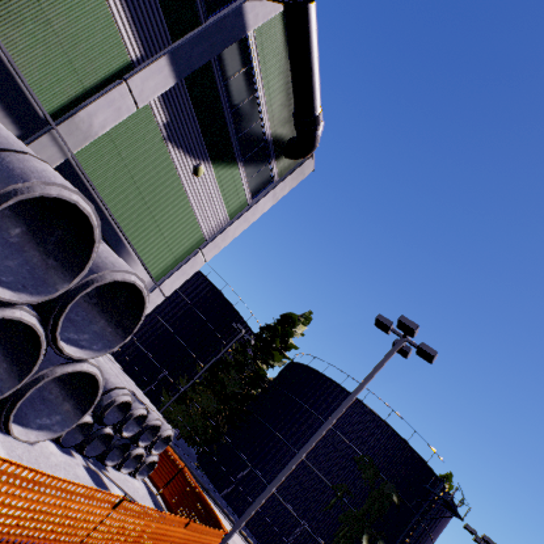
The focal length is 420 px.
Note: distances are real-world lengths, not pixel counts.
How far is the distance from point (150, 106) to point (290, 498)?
26818 mm

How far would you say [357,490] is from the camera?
96.3ft

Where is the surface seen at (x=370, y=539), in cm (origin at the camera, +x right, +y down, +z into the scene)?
(663, 1840, 2876)

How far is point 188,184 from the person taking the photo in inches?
641

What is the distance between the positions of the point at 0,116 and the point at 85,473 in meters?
9.13

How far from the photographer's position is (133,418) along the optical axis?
38.2ft

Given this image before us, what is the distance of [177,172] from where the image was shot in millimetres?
15592

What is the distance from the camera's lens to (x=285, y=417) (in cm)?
3312

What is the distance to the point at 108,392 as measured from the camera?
396 inches

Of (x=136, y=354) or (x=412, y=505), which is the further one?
(x=136, y=354)

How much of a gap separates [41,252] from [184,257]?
11097 millimetres

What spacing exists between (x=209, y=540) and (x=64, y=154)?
1121cm

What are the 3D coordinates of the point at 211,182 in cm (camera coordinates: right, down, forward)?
(-254, -363, 1720)

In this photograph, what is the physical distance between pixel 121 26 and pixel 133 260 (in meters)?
7.93

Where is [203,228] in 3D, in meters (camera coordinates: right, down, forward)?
(-3.06, -1.87, 18.29)

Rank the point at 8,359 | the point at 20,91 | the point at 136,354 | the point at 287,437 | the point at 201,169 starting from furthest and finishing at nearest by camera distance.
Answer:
the point at 136,354 > the point at 287,437 > the point at 201,169 > the point at 20,91 > the point at 8,359

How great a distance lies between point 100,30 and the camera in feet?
36.6

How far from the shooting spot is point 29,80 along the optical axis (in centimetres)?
1046

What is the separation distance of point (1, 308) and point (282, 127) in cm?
1506

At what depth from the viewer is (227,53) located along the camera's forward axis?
14720mm

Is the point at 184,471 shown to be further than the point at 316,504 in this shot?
No

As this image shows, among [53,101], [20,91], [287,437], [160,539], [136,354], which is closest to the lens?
[160,539]

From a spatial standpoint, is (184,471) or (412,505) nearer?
(184,471)
